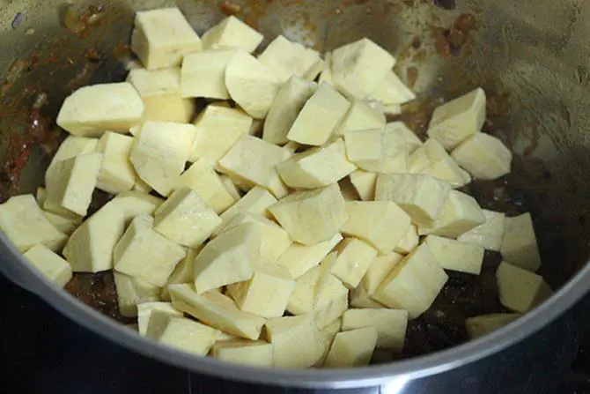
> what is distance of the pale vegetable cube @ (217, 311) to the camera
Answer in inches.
Roughly 16.7 in.
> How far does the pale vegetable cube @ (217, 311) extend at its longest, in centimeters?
Roughly 3.6 cm.
